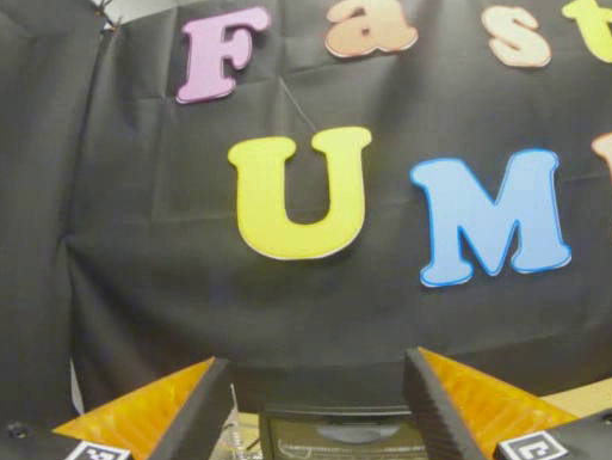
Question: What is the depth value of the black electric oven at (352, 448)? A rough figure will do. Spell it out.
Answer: nineteen inches

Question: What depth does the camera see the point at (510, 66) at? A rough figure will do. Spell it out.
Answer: thirty-four inches

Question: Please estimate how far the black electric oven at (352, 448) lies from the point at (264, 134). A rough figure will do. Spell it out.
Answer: thirty-two inches

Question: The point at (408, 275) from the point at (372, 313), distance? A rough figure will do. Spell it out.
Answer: five inches

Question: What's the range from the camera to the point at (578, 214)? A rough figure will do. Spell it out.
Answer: thirty inches

